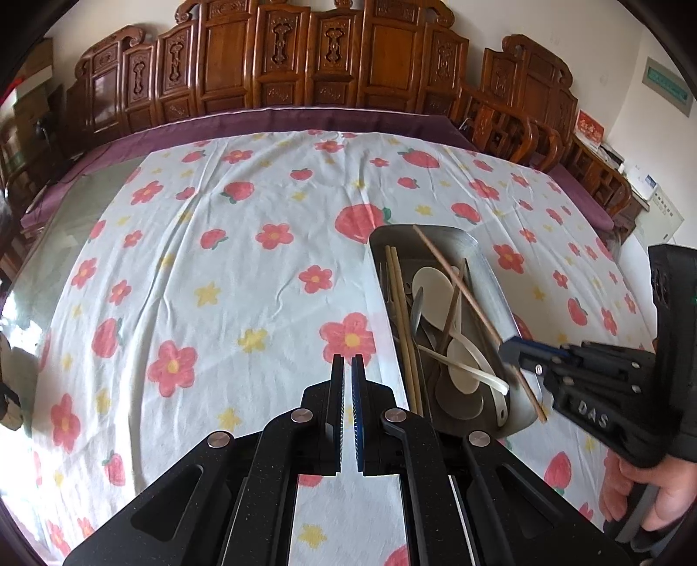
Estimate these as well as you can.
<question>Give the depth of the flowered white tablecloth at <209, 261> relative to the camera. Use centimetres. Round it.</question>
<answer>approx. 27 centimetres</answer>
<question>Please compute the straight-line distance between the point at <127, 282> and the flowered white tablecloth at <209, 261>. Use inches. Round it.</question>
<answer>approx. 5 inches</answer>
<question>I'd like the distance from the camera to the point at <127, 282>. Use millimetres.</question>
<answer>approx. 245 millimetres</answer>
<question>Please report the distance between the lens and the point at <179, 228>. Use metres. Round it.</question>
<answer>approx. 0.30 metres</answer>
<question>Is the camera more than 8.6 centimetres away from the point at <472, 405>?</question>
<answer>yes</answer>
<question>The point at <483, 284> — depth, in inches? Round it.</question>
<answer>approx. 10 inches</answer>
